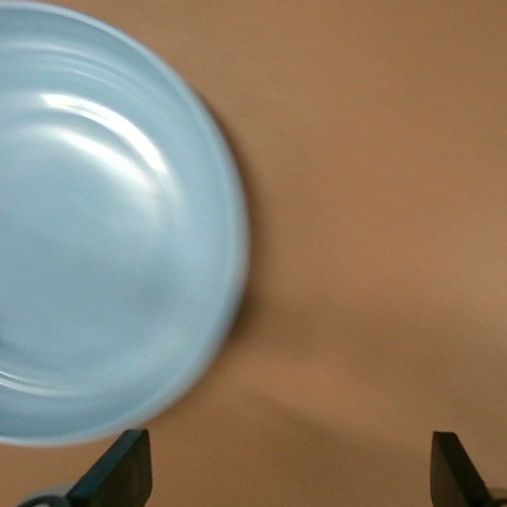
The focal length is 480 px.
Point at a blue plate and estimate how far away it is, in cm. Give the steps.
Pixel: (84, 166)
Endpoints: (85, 17), (85, 440)
Apparent size = 440 − 17 = 423 px
Physical size ≈ 18.7 cm
Distance from the camera = focal length × physical size / apparent size = 480 × 18.7 / 423 = 21.2 cm
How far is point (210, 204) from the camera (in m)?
0.23
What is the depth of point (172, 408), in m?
0.25
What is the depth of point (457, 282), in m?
0.24
